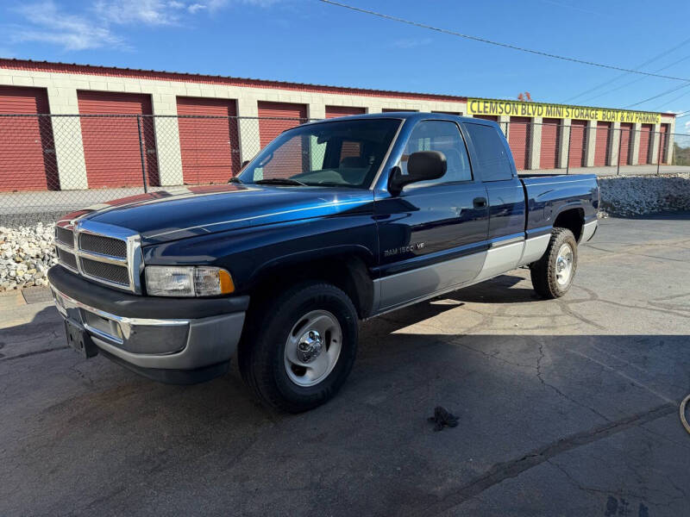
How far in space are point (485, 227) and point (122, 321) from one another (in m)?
3.06

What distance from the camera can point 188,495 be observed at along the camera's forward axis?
241cm

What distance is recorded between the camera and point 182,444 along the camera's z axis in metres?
2.86

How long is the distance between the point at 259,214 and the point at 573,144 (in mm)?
36057

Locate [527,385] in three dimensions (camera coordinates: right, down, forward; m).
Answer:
(1.31, 0.91, 3.49)

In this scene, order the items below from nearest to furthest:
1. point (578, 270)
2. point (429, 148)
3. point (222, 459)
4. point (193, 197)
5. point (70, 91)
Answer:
point (222, 459) → point (193, 197) → point (429, 148) → point (578, 270) → point (70, 91)

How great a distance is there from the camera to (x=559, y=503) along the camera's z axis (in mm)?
2287

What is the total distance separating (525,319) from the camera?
16.4 ft

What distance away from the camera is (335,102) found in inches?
874

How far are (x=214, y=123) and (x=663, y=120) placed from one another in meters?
40.7

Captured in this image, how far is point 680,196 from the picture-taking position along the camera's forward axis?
55.8 feet

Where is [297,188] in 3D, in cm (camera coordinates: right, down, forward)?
(-35, -52, 358)

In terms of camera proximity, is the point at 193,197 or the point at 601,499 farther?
the point at 193,197

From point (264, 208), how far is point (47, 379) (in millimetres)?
2330

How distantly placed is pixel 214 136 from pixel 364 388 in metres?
17.3

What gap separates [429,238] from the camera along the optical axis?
3.78 metres

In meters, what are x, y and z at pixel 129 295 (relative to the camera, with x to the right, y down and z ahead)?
(-1.17, 0.20, 2.65)

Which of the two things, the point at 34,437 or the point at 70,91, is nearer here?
the point at 34,437

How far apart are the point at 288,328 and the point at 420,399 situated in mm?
1080

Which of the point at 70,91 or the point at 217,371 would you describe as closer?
the point at 217,371

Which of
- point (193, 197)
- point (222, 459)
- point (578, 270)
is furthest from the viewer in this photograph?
point (578, 270)

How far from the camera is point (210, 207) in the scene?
9.60 ft

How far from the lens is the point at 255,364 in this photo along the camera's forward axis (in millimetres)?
2855
